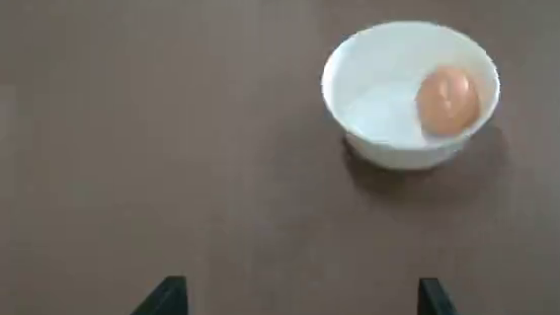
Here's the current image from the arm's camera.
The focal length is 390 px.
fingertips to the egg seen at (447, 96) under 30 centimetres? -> Yes.
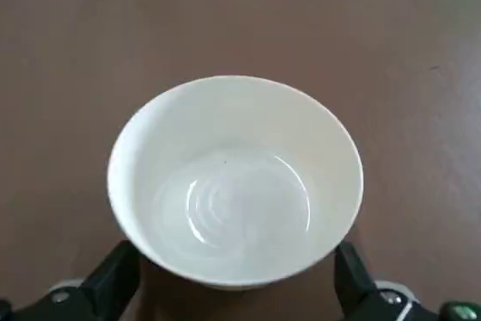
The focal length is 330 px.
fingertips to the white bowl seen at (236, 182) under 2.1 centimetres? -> No.
